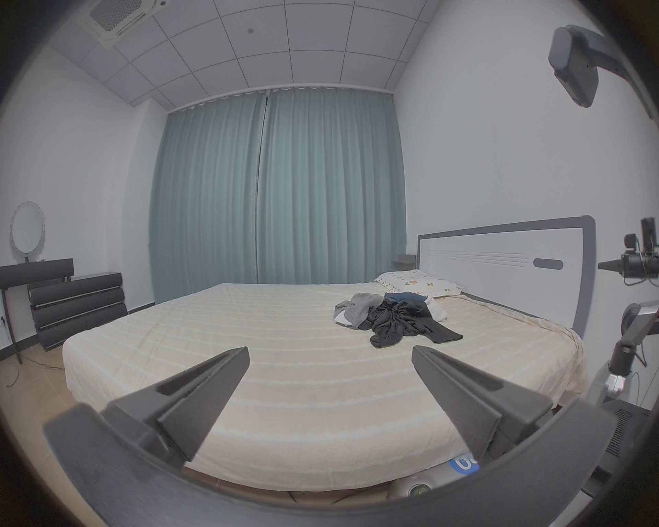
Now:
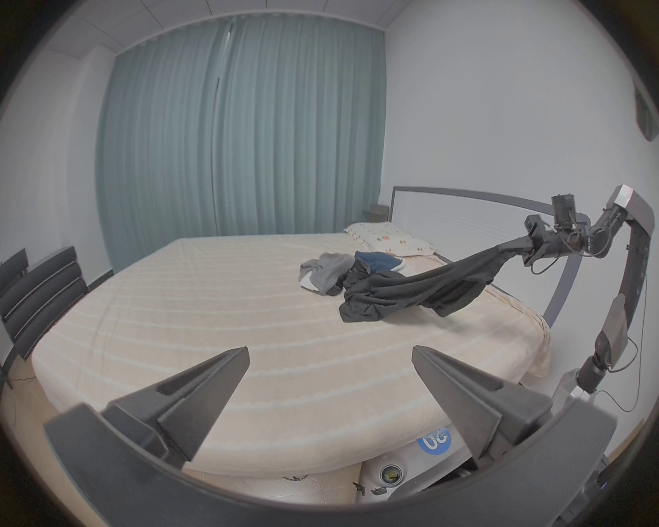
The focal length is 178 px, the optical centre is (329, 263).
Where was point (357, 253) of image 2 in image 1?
[386, 294]
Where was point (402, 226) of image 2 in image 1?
[429, 271]
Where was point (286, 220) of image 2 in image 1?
[320, 273]
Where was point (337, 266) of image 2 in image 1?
[367, 302]
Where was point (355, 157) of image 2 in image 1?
[381, 213]
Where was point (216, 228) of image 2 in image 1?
[257, 278]
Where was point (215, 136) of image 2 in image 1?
[259, 198]
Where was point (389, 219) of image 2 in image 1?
[417, 267]
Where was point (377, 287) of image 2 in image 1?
[404, 318]
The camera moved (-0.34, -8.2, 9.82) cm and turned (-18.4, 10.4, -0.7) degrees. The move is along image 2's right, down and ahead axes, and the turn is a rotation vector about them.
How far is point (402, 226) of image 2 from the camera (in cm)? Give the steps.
Match in image 1: (429, 271)
Lens distortion: too large to triangulate
Estimated depth ≈ 143.9 cm
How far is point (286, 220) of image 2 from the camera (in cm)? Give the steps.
Match in image 1: (320, 273)
Lens distortion: small
Corrected for the turn = (320, 273) rotated by (18.4, -10.4, 0.7) degrees = (286, 214)
Shift in y = 214 - 220 = -6 px, too small to triangulate
Estimated depth ≈ 170.9 cm
